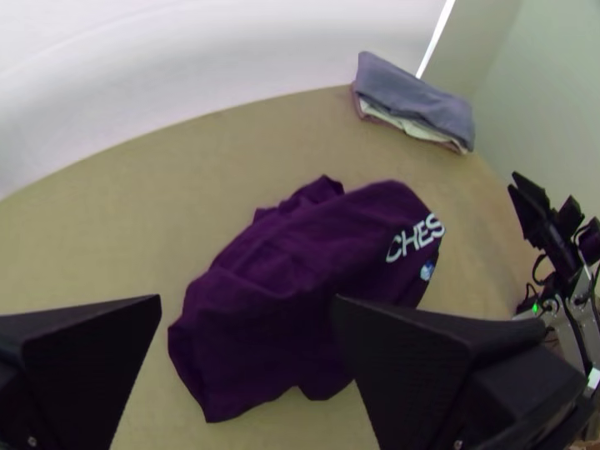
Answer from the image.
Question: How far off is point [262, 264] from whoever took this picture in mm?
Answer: About 257mm.

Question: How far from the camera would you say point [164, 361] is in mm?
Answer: About 292mm.

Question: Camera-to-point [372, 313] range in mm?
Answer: About 84mm.

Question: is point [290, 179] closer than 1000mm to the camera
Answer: Yes.

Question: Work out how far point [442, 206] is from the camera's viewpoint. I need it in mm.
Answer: About 528mm.

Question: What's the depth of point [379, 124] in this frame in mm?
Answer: About 607mm.

